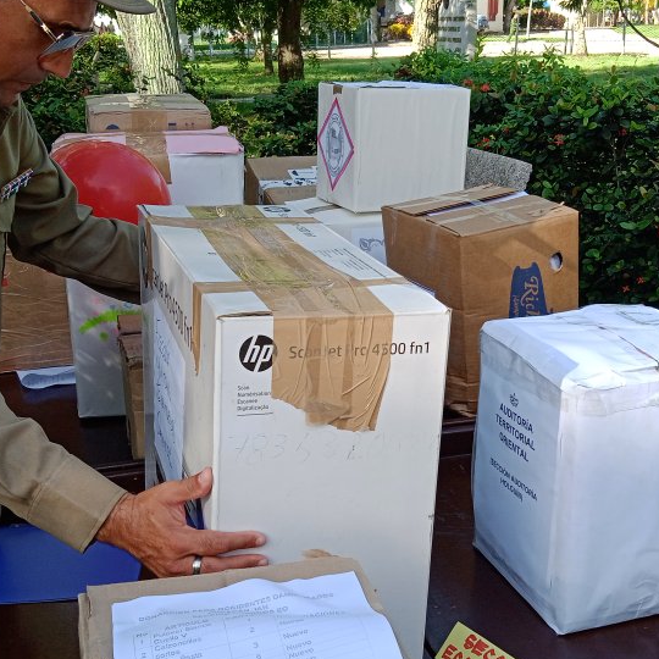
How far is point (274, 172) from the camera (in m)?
3.057
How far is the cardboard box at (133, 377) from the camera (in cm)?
170.6
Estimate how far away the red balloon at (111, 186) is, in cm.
192.3
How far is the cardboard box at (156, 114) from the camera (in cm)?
262.1
